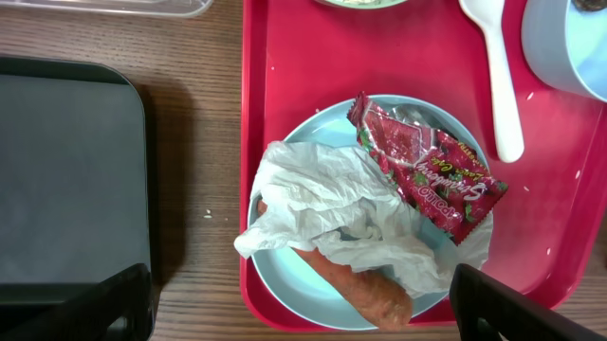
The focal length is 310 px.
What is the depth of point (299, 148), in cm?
20.0
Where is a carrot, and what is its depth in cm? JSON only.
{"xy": [377, 297], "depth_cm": 22.2}
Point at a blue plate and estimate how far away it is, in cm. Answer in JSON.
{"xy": [294, 282], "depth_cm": 24.4}
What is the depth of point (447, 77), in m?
0.224
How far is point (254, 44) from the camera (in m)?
0.193
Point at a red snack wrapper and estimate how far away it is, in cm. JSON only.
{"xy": [443, 183], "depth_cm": 22.3}
